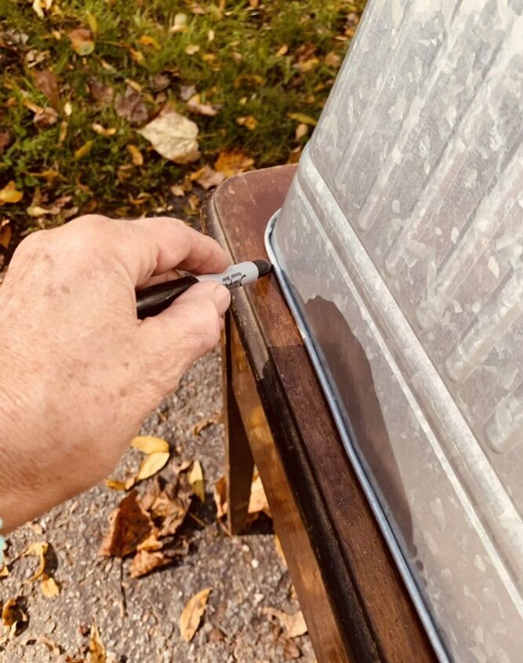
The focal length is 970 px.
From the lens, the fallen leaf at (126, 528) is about 111.2 centimetres away.
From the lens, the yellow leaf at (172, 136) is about 138.4 centimetres away.
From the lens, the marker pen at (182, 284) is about 64.7 centimetres away.
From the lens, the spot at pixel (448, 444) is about 57.1 centimetres away.
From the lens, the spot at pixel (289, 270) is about 69.5 centimetres away.
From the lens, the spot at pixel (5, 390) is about 57.6 centimetres away.
